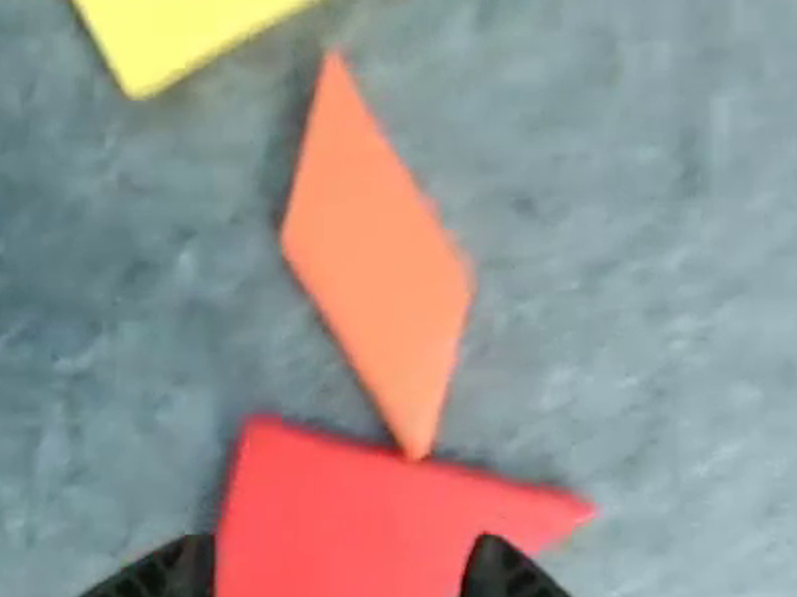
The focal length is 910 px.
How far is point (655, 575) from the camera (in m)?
0.180
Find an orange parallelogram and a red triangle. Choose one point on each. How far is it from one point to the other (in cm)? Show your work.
Orange parallelogram: at (381, 280), depth ≈ 16.4 cm
Red triangle: at (351, 551), depth ≈ 17.3 cm
Difference across the image ≈ 5.1 cm
Depth difference = 17.3 - 16.4 = 0.9 cm
Distance = √(difference across the image² + depth difference²) = √(5.1² + 0.9²) = 5.2 cm
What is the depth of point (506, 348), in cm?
17.3
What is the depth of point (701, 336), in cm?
17.1
